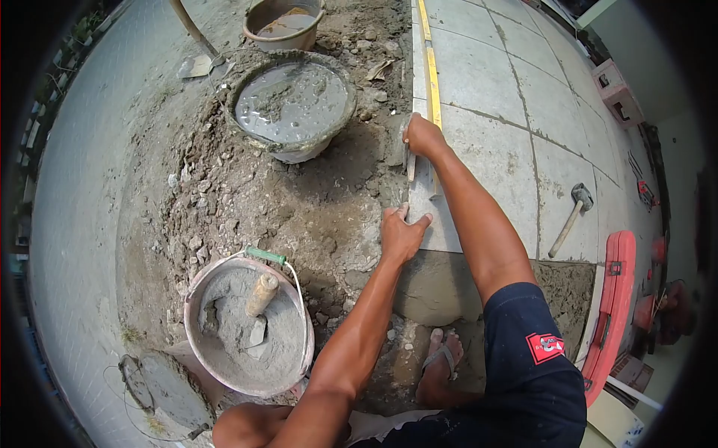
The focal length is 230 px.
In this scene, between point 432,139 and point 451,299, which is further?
point 451,299

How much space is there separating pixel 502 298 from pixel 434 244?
0.29 m

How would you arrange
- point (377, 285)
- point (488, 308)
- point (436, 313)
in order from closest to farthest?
point (488, 308), point (377, 285), point (436, 313)

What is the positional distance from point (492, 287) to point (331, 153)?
1.705ft

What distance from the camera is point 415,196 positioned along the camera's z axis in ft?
1.70

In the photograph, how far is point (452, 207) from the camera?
1.127ft

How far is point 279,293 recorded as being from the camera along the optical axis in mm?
391

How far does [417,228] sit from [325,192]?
28.7 cm

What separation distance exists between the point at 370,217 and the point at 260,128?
0.35m

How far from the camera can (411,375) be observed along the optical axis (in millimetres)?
544

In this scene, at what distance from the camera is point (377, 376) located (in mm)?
558

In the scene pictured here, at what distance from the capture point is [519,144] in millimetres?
537

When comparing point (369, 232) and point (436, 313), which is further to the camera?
point (369, 232)

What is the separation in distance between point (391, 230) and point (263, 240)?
35.5 centimetres

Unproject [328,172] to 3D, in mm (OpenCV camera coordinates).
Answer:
(-91, -143, 608)

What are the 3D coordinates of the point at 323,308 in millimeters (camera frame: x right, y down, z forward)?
(-100, 218, 567)

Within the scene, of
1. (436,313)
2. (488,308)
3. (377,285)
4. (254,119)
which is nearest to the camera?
(488,308)

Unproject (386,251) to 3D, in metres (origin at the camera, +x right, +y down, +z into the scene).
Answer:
(0.043, 0.047, 0.405)

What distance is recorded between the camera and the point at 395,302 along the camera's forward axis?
523 millimetres

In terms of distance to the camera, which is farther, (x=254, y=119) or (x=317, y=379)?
(x=254, y=119)

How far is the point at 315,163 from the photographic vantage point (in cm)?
61.0

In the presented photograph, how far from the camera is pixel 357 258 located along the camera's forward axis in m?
0.59

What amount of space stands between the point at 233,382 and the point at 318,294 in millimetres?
313
